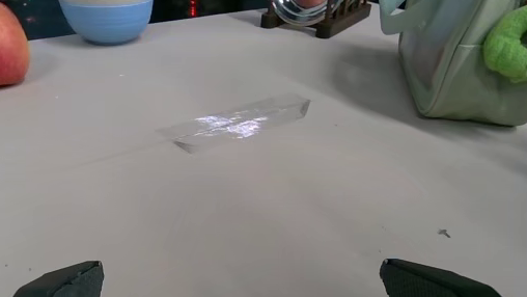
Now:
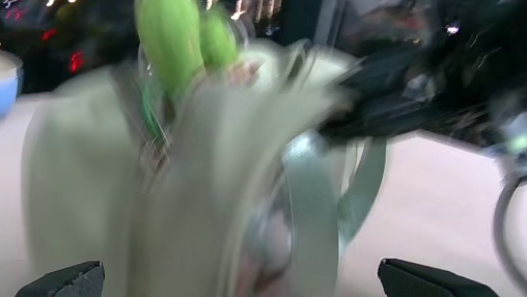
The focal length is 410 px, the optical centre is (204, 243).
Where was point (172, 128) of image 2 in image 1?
out of view
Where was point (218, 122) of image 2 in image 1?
out of view
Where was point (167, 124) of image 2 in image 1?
out of view
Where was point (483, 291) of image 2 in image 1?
on the gripper
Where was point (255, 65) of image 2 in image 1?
out of view
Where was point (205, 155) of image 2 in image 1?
out of view
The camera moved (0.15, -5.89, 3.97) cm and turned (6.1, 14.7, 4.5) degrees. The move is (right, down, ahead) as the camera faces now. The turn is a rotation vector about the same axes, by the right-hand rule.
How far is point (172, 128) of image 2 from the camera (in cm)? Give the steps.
In image 1: out of view, so can't triangulate
Depth by eye: about 14.7 cm
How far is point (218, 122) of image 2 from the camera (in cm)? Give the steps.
In image 1: out of view, so can't triangulate
Depth by eye: about 13.2 cm
